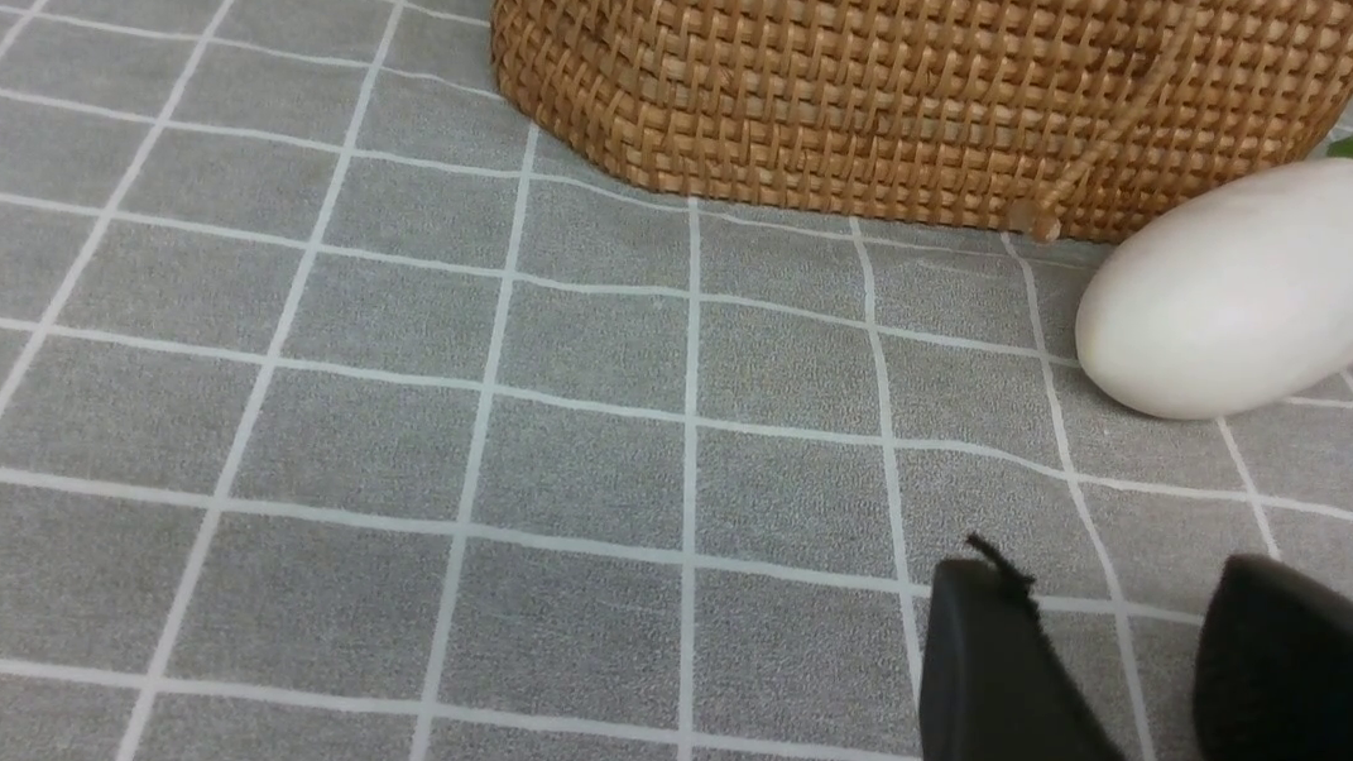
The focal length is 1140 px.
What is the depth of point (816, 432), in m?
0.28
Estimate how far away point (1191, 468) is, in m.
0.29
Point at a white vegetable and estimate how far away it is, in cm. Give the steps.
Pixel: (1281, 273)
Opposite edges: (1213, 191), (1302, 390)
Size in the image = √((1302 − 1213)² + (390 − 191)²) = 218 px
Real size ≈ 5.6 cm
Depth = focal length × real size ÷ size in the image = 1140 × 5.6 ÷ 218 = 29.3 cm
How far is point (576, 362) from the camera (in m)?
0.28
